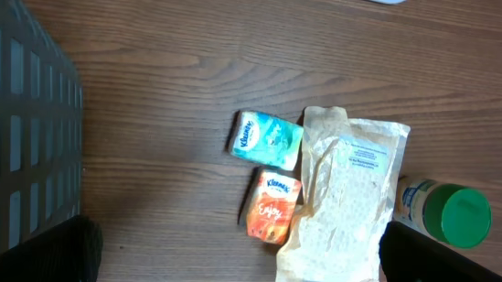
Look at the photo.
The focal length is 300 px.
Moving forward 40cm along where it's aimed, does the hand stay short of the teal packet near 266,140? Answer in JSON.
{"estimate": false}

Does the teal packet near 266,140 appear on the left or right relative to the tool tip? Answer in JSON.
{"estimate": "right"}

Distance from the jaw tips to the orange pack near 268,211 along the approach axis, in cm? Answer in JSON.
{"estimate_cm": 18.7}

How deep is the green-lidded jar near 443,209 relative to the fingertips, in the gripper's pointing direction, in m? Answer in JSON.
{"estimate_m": 0.173}

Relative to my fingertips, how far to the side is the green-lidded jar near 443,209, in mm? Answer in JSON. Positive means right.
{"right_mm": 217}

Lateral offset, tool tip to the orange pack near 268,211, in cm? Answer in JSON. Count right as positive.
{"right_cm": 3.3}

